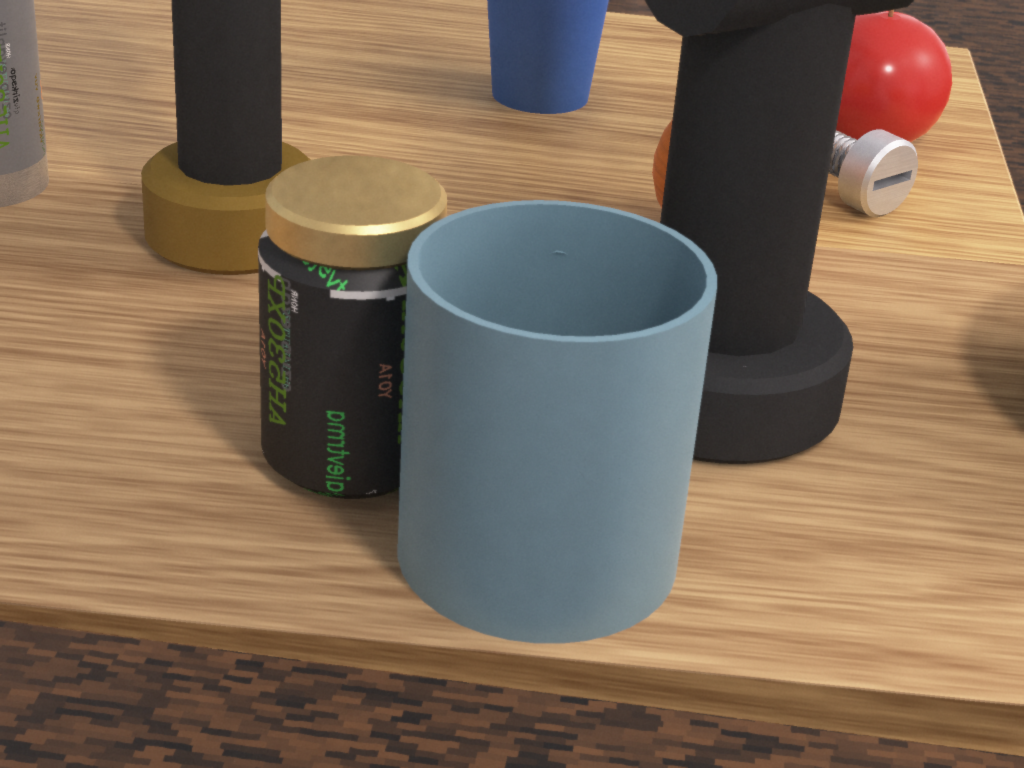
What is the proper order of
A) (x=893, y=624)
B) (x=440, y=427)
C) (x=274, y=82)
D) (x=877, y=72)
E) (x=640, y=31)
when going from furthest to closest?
(x=640, y=31) > (x=877, y=72) > (x=274, y=82) > (x=893, y=624) > (x=440, y=427)

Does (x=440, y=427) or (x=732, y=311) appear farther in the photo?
(x=732, y=311)

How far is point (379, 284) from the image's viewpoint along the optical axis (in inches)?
20.14

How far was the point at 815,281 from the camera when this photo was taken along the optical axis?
71.7 centimetres

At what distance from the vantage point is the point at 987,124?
89.1 cm

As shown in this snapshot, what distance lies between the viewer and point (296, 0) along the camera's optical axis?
994mm

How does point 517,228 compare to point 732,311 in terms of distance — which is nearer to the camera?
point 517,228

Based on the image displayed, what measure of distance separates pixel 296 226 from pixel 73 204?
0.864 feet

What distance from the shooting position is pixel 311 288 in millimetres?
511

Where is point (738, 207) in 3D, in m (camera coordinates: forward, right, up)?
(0.557, 0.075, 0.059)

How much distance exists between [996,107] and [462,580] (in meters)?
2.73

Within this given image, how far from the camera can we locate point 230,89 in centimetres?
65.9

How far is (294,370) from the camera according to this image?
1.738ft

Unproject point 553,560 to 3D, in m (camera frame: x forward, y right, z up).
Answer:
(0.483, 0.012, -0.051)

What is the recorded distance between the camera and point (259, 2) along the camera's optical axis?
0.65 metres

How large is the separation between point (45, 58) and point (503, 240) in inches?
17.99

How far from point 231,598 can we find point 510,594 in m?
0.09

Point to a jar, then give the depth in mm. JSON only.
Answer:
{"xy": [338, 319], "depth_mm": 515}
